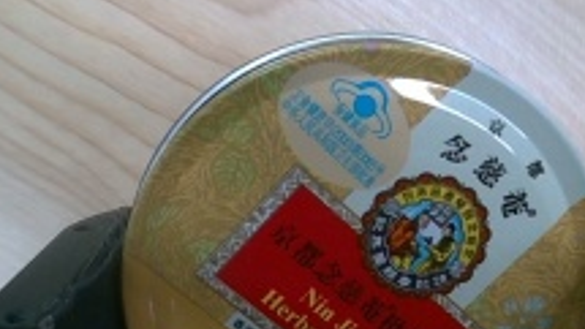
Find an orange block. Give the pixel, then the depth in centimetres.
No orange block in view, so I can't say.
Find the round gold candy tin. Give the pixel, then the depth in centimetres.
(x=363, y=262), 7.1 centimeters
